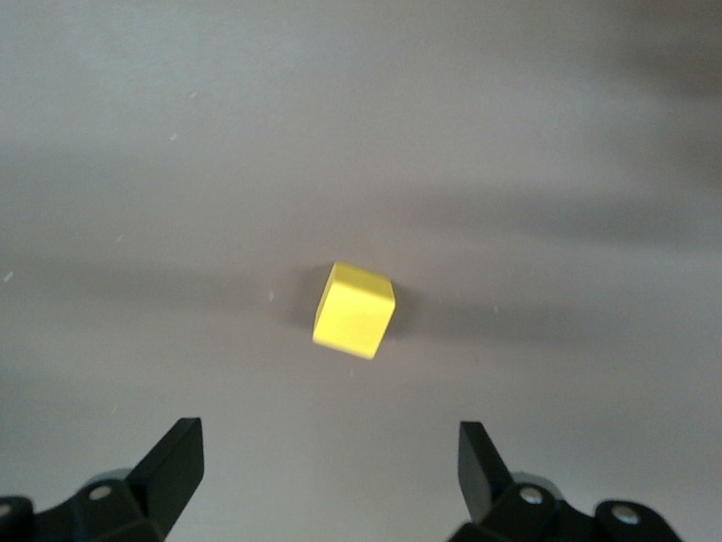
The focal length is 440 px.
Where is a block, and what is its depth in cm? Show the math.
Position in the image: (354, 311)
Opposite edges: (341, 351), (368, 271)
Apparent span = √((368 - 341)² + (351 - 271)²) = 84 px
Physical span ≈ 6.8 cm
Distance = focal length × physical span / apparent span = 440 × 6.8 / 84 = 35.6 cm
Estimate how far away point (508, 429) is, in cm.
42.0
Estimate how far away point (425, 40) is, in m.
0.306
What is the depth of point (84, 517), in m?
0.097
